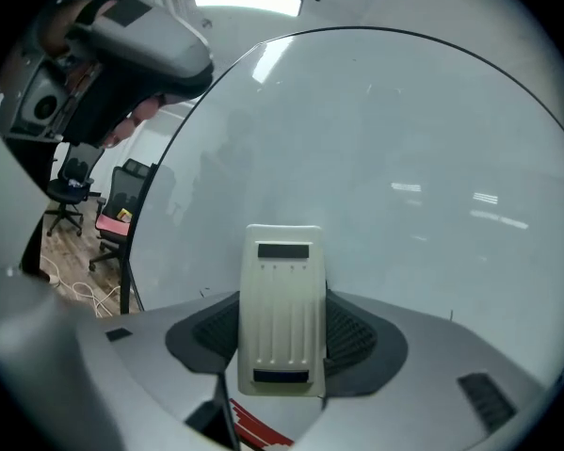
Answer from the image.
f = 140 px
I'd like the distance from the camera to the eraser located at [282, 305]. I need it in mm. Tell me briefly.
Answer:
60 mm.
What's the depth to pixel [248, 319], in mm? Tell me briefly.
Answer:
62 mm.
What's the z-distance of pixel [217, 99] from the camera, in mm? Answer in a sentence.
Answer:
Pixel [217, 99] sits about 259 mm away.
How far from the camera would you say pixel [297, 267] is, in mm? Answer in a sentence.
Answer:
I'd say 68 mm.
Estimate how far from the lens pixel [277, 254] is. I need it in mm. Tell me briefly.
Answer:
Somewhere near 71 mm.
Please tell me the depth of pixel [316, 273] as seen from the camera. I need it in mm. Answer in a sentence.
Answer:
The depth is 67 mm.
